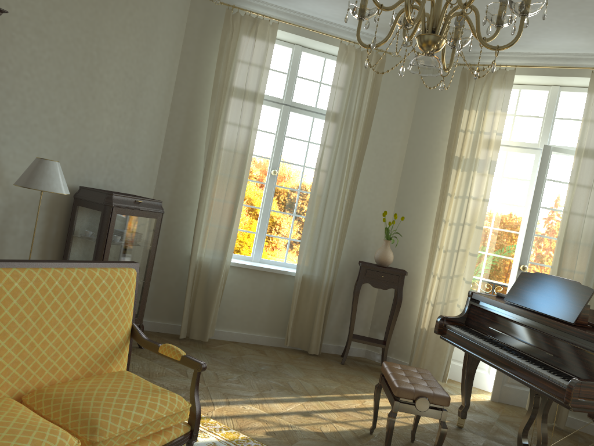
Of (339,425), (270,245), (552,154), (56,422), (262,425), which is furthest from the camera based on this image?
(270,245)

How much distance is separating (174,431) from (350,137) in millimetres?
3878

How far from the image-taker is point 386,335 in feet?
18.9

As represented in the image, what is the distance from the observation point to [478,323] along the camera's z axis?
165 inches

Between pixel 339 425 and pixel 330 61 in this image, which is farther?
pixel 330 61

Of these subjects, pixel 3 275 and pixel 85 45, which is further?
pixel 85 45

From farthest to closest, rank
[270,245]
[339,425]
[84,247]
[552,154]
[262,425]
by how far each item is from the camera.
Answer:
1. [270,245]
2. [552,154]
3. [84,247]
4. [339,425]
5. [262,425]

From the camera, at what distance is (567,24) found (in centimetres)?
451

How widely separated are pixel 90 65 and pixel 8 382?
10.1 feet

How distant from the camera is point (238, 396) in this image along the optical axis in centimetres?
408

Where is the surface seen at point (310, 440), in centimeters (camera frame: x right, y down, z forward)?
(9, 150, 356)

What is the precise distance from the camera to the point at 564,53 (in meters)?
5.14

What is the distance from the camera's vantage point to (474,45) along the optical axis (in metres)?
5.39

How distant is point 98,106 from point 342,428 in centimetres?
340

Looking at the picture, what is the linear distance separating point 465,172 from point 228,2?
10.0 ft

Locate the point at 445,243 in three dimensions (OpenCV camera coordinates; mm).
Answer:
(1585, 213, 5478)

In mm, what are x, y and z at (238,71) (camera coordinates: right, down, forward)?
(-599, -1560, 5289)

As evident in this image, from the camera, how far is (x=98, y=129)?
15.1ft

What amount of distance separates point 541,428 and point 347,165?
10.2 feet

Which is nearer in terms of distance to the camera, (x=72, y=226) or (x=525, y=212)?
(x=72, y=226)

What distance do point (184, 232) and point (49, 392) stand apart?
3.26 metres

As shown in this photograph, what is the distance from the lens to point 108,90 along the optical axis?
4.63 meters

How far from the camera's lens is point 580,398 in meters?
2.90
